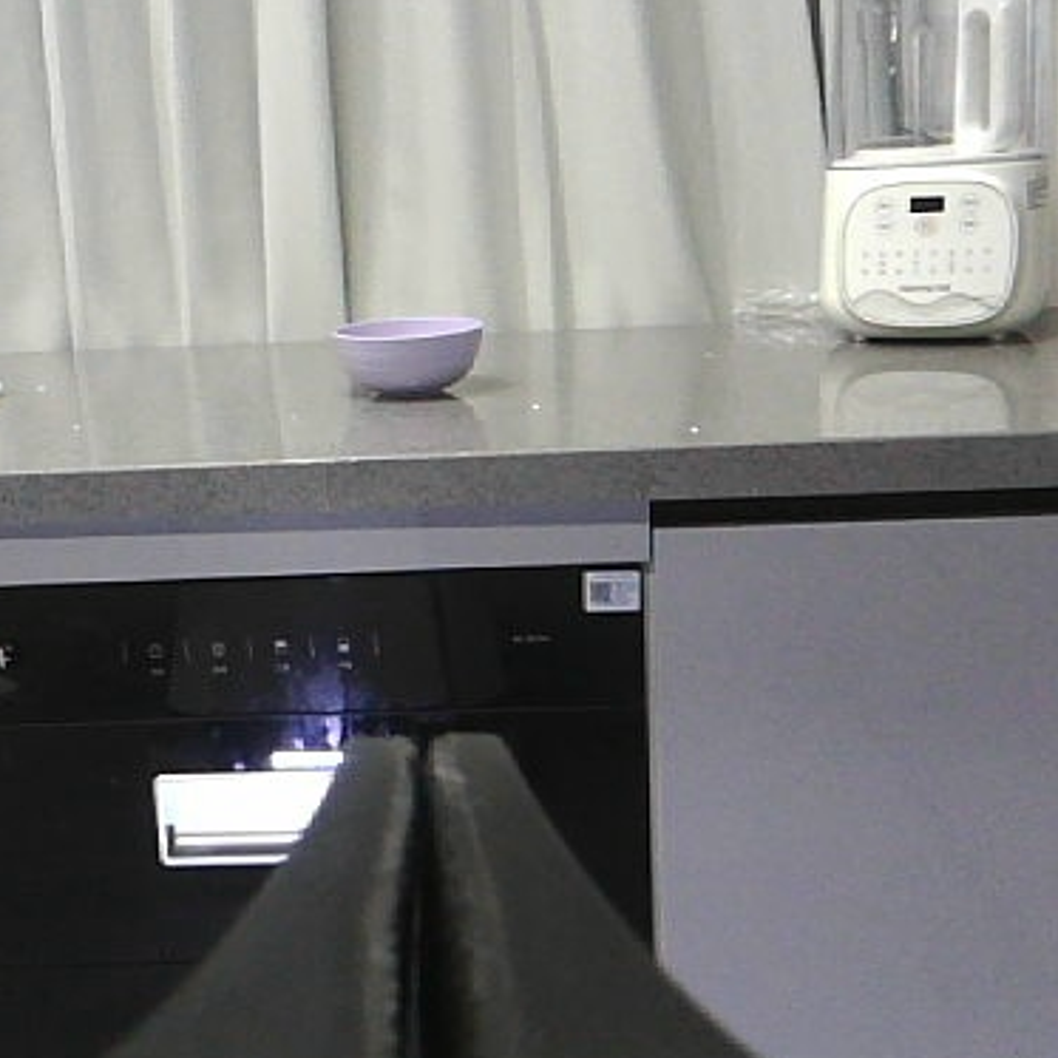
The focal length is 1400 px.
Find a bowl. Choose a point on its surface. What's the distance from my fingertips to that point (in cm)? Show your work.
Where the fingertips would meet: at (424, 836), depth ≈ 12.0 cm
Bowl: at (407, 355), depth ≈ 116.5 cm
Ahead = object depth − fingertip depth = 116.5 − 12.0 = 104.5 cm
Right of the fingertips ≈ -1.4 cm
Down from the fingertips ≈ -13.9 cm
Distance = √(ahead² + right² + down²) = √(104.5² + (-1.4)² + (-13.9)²) = 105.4 cm
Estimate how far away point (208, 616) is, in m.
1.04
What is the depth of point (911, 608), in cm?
93.3
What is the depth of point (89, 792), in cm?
108.8
